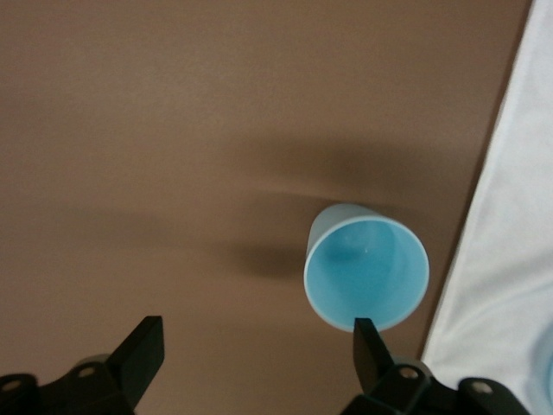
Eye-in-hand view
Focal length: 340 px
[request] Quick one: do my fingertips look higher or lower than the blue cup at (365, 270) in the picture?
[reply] Lower.
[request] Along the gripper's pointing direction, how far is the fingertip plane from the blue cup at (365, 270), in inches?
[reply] Roughly 4.5 inches.
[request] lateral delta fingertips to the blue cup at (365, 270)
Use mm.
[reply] Right by 82 millimetres.
